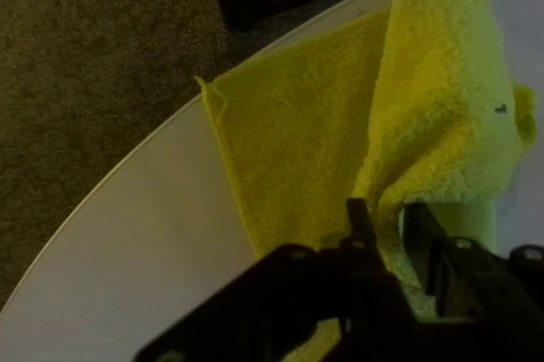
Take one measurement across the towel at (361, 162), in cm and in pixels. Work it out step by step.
Actual size ≈ 17.5 cm
Edge pixels: (240, 212), (532, 94)
Apparent size = √((532 − 240)² + (212 − 94)²) = 315 px
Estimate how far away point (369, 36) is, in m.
0.220
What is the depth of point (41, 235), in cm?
119.2
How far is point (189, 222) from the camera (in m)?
0.263
